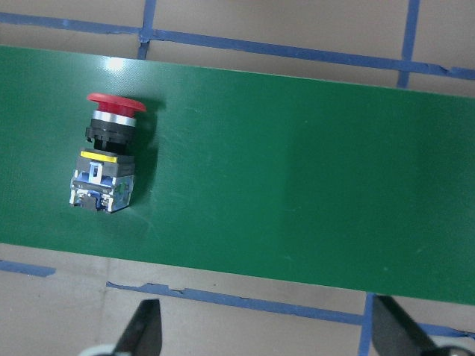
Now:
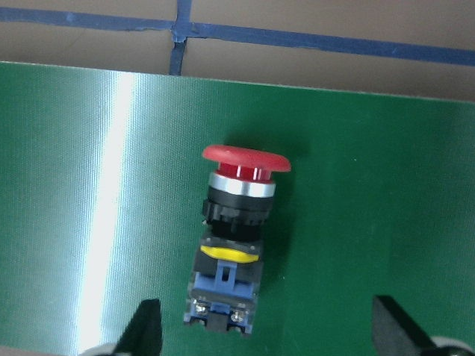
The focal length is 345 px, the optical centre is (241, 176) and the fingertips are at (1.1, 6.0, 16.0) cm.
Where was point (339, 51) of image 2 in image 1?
[259, 52]
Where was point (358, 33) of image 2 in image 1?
[271, 40]
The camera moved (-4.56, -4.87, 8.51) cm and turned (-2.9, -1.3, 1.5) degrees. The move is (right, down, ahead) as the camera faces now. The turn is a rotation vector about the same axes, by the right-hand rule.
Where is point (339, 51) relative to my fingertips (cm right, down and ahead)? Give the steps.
Same point in image 1: (259, 52)
Lens distortion: small
Without the rotation = (259, 52) rotated by (2.9, 1.3, -1.5) degrees = (264, 31)
Shift in x = 264 − 339 = -75 px
Pixels from centre = 264 − 241 = 23 px
Depth = (focal length × move right − pixels from centre × move ahead) / shift = (345 × (-4.56) − 23 × 8.51) / (-75) = (-1573.2 − 195.73) / (-75) = -1768.93 / (-75) = 23.6 cm
Right of the camera = (x − centre x) × depth / focal length = (339 − 241) × 23.6 / 345 = 6.7 cm
Down from the camera = (y − centre y) × depth / focal length = (51 − 176) × 23.6 / 345 = -8.6 cm
Offset = (right, down, depth) − fingertips = (6.7, -8.6, 23.6) − (1.1, 6.0, 16.0) = (5.6, -14.6, 7.6) cm
Would closing now pinch that exact spot? no
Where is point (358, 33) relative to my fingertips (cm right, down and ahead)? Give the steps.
Same point in image 1: (271, 40)
Lens distortion: small
Without the rotation = (271, 40) rotated by (2.9, 1.3, -1.5) degrees = (276, 18)
Shift in x = 276 − 358 = -82 px
Pixels from centre = 276 − 241 = 35 px
Depth = (focal length × move right − pixels from centre × move ahead) / shift = (345 × (-4.56) − 35 × 8.51) / (-82) = (-1573.2 − 297.85) / (-82) = -1871.05 / (-82) = 22.8 cm
Right of the camera = (x − centre x) × depth / focal length = (358 − 241) × 22.8 / 345 = 7.7 cm
Down from the camera = (y − centre y) × depth / focal length = (33 − 176) × 22.8 / 345 = -9.5 cm
Offset = (right, down, depth) − fingertips = (7.7, -9.5, 22.8) − (1.1, 6.0, 16.0) = (6.6, -15.5, 6.8) cm
Would closing now pinch that exact spot? no
